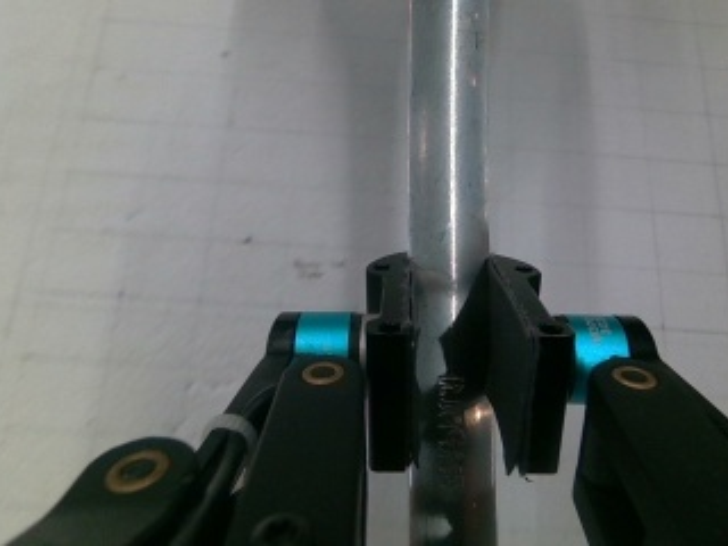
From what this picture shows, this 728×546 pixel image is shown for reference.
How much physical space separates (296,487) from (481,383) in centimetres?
4.5

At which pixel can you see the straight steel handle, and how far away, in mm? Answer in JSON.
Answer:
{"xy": [447, 171], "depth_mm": 93}

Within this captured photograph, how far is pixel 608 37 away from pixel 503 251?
95 mm

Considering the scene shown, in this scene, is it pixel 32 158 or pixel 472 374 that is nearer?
pixel 472 374

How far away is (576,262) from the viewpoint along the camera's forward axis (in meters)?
0.151

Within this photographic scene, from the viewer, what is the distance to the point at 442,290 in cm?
8.8

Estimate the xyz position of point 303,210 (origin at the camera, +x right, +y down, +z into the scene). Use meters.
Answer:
(-0.019, -0.020, 0.157)

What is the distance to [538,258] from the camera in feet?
0.498

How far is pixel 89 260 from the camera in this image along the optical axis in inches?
6.04

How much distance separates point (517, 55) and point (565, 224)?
6.5 cm

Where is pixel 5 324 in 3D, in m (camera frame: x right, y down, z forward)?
(-0.103, 0.015, 0.149)

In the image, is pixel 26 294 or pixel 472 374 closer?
pixel 472 374

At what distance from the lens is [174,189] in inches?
6.27

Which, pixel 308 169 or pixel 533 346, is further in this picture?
pixel 308 169

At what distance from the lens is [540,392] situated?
66 mm

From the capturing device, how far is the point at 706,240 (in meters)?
0.153

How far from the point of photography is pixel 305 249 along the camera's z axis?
0.153 metres
